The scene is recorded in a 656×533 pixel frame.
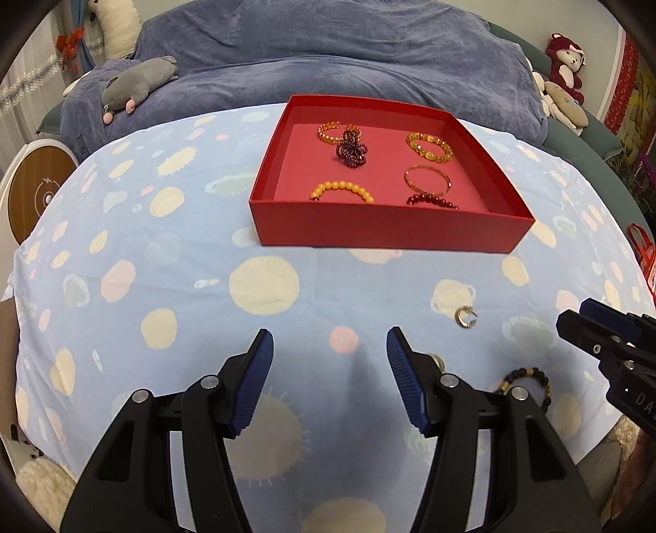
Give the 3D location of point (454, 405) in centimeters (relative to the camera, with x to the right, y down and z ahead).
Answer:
(3.9, 4.3, 6.2)

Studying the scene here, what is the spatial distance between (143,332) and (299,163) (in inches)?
9.17

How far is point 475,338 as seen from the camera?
160mm

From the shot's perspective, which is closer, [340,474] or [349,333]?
[340,474]

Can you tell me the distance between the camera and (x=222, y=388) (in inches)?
2.85

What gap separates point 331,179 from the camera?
10.00 inches

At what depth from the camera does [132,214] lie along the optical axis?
0.737ft

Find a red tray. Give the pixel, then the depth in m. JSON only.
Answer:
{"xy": [381, 235], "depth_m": 0.189}

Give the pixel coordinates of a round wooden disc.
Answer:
(35, 192)

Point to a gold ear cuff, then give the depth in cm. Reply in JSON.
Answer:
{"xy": [465, 317], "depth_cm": 17.0}

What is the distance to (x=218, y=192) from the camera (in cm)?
24.2

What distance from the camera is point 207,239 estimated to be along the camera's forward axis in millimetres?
205

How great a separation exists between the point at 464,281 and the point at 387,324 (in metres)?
0.081

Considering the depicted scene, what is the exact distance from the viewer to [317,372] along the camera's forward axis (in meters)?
0.148

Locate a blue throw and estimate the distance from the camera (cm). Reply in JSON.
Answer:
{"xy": [328, 53], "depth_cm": 84.6}

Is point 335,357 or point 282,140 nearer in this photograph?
point 335,357

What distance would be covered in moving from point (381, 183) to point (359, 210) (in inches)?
4.19

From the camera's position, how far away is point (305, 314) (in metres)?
0.170

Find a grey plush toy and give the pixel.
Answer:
(135, 83)

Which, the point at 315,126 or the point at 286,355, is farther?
the point at 315,126

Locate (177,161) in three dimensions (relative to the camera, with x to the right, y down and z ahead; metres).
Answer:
(-0.209, -0.145, 0.283)

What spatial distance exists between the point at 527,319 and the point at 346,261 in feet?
0.563
